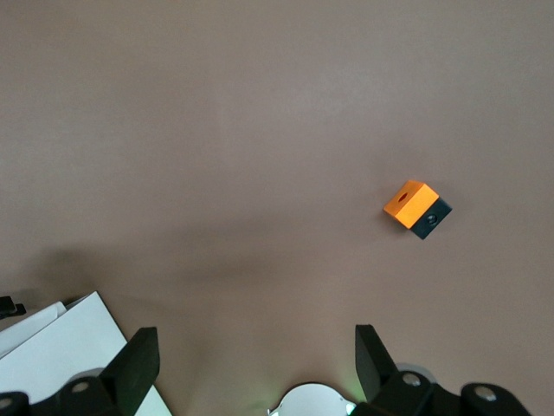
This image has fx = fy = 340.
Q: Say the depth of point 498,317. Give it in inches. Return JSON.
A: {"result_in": 25.6}
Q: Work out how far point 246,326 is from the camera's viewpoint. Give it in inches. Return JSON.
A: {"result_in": 26.4}
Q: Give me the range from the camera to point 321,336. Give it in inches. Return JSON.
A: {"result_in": 26.4}
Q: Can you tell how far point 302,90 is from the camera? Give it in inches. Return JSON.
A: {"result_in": 23.1}
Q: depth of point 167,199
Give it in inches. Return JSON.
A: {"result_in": 24.8}
